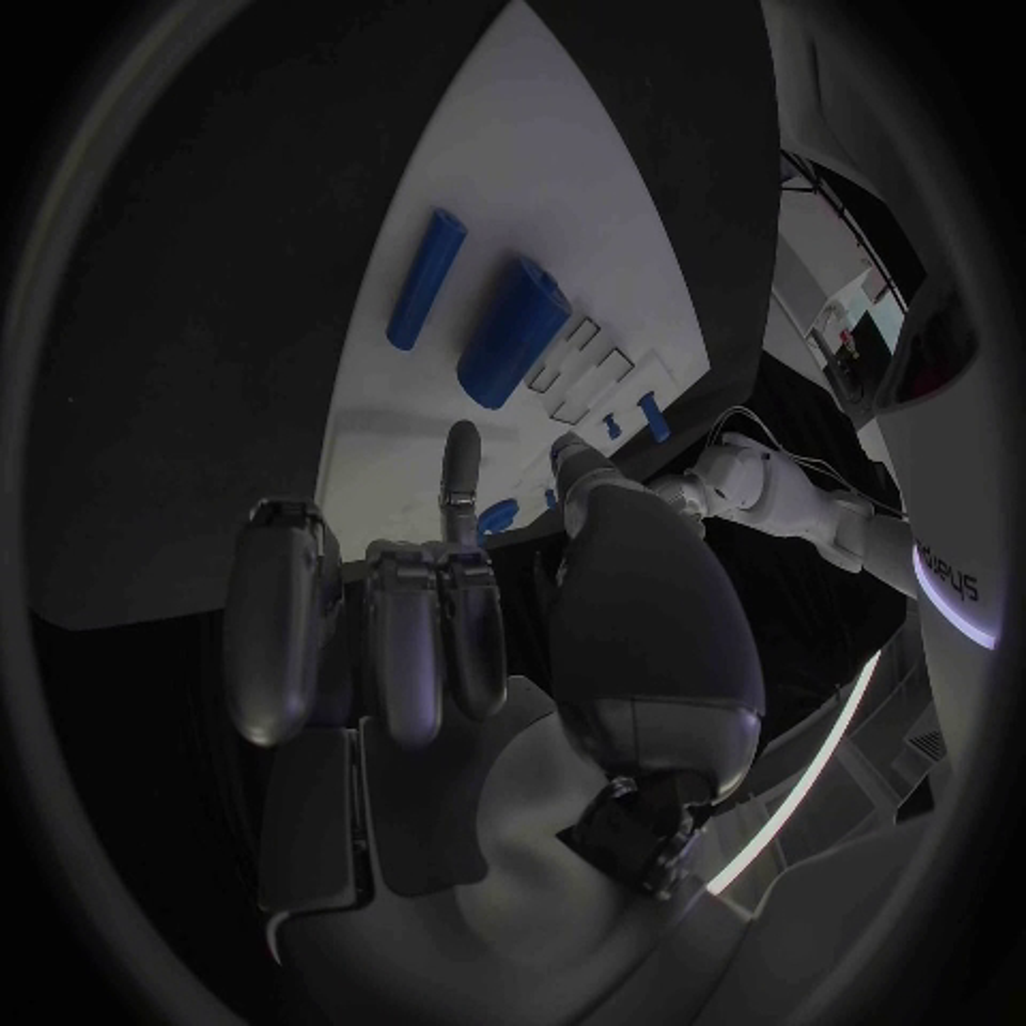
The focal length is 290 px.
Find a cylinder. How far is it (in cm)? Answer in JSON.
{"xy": [447, 234], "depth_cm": 7.6}
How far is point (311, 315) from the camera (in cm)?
9.0
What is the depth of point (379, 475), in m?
0.207
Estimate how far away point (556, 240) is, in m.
0.105
